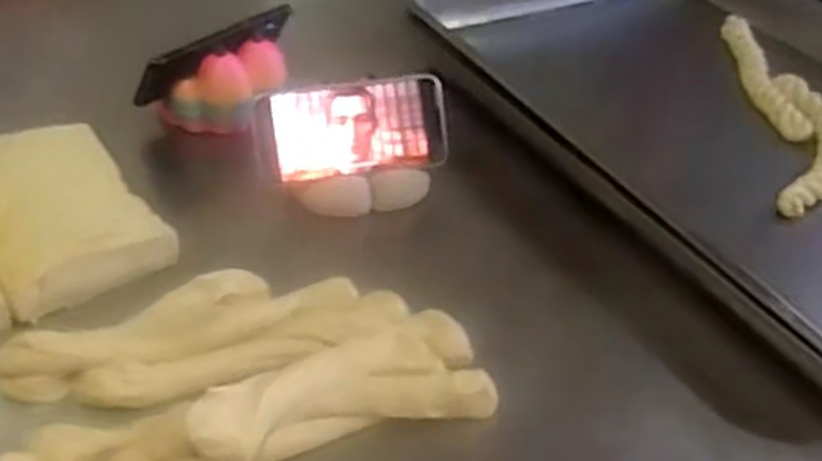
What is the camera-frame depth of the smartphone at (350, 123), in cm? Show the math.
Edge pixels: (254, 141), (445, 118)
True span across the view ≈ 15.1 cm
Span in the image = √((445 − 254)² + (141 − 118)²) = 192 px
Focal length ≈ 930 px
Distance = focal length × true span ÷ span in the image = 930 × 15.1 ÷ 192 = 73.1 cm
